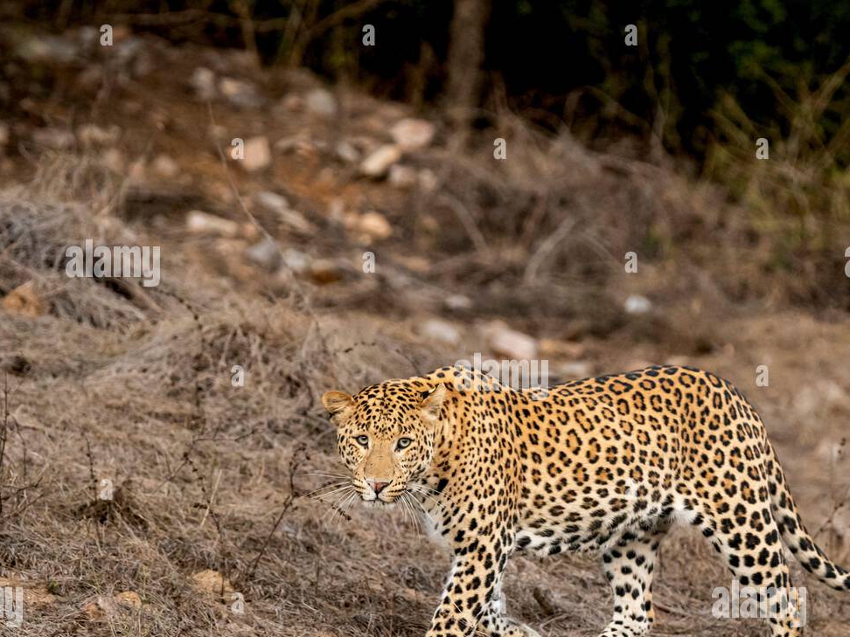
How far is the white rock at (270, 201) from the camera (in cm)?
1440.6
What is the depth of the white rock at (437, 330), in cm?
1242.2
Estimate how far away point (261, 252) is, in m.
12.719
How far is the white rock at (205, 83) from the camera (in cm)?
1603.1
